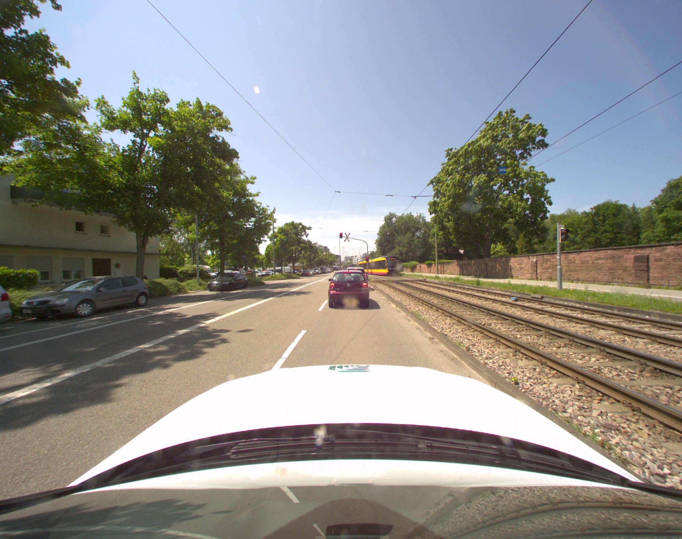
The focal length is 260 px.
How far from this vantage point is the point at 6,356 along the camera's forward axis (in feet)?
15.9

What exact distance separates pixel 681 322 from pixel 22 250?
30450 millimetres

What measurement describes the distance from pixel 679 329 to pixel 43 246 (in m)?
30.1

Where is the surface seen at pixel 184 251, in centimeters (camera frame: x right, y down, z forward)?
(-2029, -201, 3213)

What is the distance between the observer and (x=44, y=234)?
17.0m

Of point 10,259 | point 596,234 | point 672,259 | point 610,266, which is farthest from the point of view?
point 596,234

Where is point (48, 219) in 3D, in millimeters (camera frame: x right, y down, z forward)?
(-20084, -3211, 17214)

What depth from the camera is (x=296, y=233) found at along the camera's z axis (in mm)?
56258

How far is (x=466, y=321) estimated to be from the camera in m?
7.08

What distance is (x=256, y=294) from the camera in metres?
16.4

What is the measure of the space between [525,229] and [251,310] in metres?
27.6

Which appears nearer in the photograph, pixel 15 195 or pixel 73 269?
pixel 15 195

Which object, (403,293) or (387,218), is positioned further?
(387,218)

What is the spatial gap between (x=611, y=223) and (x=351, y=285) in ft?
262

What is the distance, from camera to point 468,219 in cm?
2486

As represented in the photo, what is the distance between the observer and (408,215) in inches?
2974

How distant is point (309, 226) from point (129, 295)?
47.7 meters

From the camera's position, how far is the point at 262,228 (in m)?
27.0

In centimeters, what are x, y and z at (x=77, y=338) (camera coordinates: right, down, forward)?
(-640, 166, 609)

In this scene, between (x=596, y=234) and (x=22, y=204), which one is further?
(x=596, y=234)

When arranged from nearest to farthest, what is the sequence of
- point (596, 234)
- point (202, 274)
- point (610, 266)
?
point (610, 266) < point (202, 274) < point (596, 234)

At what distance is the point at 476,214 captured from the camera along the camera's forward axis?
80.6 feet

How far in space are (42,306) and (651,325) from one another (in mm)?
18183
